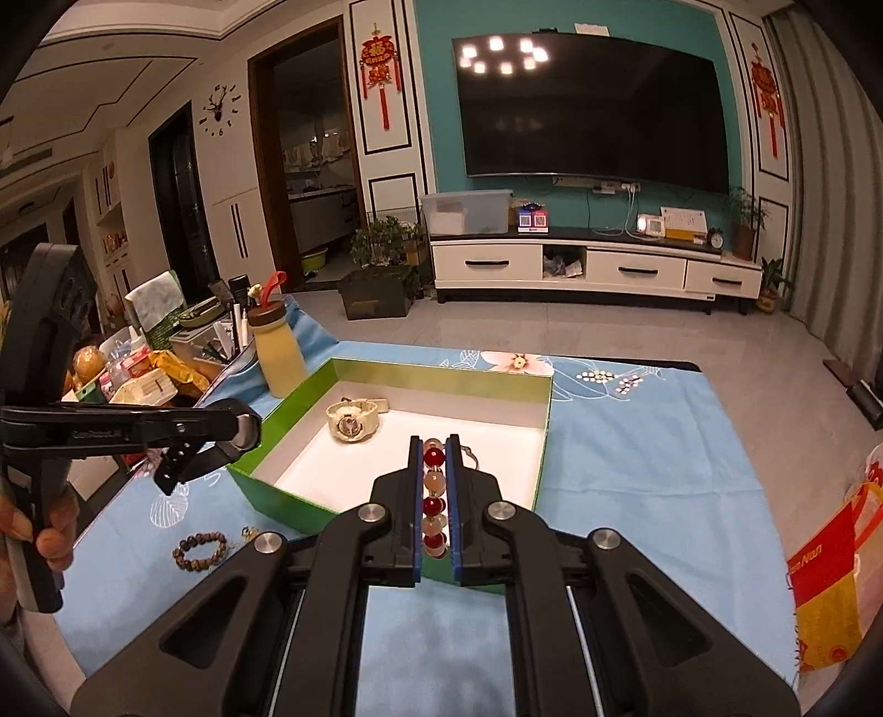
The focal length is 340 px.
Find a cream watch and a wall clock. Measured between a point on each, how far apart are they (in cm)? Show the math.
Cream watch: pixel (354, 422), depth: about 37.9 cm
Wall clock: pixel (216, 108), depth: about 183.5 cm
Gap in the image plane: about 285.5 cm
Depth gap = 183.5 - 37.9 = 145.6 cm
Total distance = sqrt(gap in the image plane^2 + depth gap^2) = sqrt(285.5^2 + 145.6^2) = 320.5 cm
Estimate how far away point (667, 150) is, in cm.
133.6
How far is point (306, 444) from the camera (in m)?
0.383
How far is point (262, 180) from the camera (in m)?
2.153
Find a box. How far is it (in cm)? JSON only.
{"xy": [452, 212], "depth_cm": 166.0}
